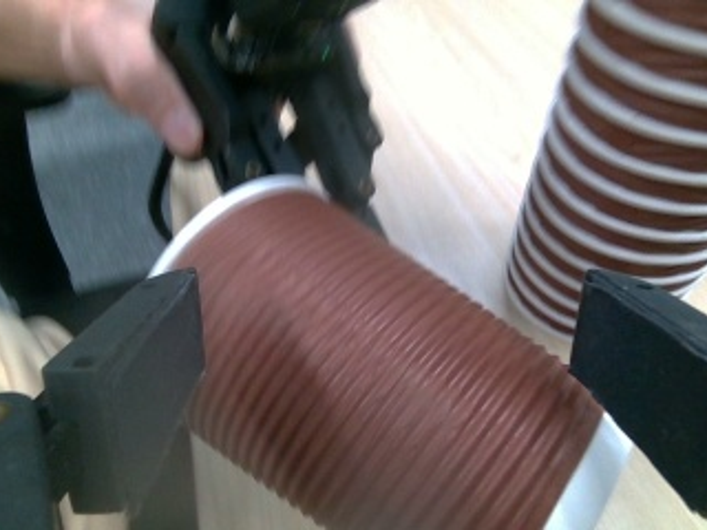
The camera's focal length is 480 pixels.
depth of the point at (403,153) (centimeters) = 35
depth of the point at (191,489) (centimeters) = 22
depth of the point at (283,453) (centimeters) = 12
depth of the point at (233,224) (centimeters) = 14
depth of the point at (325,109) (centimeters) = 18
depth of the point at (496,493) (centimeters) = 10
